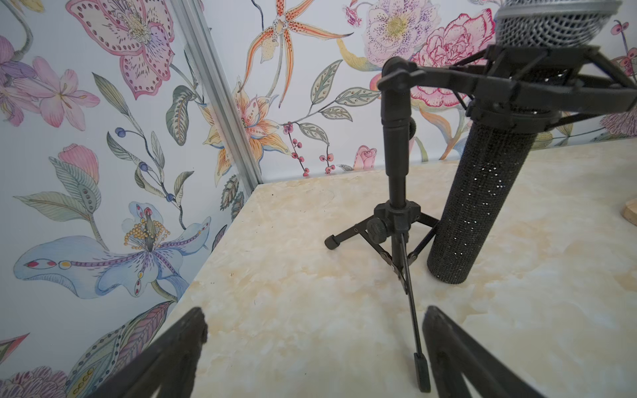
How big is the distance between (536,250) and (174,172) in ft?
1.64

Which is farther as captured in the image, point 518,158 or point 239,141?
point 239,141

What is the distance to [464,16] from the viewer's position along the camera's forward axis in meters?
0.35

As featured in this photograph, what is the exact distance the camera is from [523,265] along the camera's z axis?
0.750 feet

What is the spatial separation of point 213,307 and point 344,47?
1.414ft

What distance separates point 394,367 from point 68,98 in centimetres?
41.7

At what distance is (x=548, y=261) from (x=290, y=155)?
17.62 inches

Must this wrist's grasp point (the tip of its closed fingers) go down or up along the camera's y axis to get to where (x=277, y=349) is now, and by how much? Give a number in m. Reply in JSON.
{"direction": "down", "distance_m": 0.089}

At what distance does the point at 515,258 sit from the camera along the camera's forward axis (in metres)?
0.24

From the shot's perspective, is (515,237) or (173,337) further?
(515,237)

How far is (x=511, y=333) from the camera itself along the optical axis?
7.25 inches

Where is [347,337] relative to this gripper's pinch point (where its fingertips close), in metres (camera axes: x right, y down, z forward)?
(0.030, 0.075, 0.113)

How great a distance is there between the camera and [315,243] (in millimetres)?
319

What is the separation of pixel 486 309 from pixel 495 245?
0.274ft

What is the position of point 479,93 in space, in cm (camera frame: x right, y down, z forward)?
(9.1, -5.2, 12.4)

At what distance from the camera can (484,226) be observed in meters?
0.19

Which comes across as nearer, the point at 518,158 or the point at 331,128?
the point at 518,158

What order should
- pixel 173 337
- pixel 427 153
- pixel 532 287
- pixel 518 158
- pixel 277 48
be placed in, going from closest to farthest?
pixel 173 337 → pixel 518 158 → pixel 532 287 → pixel 277 48 → pixel 427 153

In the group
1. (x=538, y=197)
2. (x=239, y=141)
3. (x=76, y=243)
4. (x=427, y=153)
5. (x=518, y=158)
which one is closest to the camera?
(x=518, y=158)

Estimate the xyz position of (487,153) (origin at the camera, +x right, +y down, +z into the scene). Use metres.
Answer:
(0.123, -0.027, 0.159)

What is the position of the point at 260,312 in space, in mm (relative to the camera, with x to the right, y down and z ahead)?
(-62, 124, 250)

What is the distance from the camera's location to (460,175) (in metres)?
0.18

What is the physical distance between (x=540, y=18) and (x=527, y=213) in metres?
0.25

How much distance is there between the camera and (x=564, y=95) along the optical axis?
10.6 centimetres

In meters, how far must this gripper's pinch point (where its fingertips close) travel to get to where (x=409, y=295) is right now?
0.12

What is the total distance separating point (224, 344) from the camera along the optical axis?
0.752ft

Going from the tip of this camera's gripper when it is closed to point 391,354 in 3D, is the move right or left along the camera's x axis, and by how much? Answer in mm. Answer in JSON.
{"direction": "right", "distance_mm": 64}
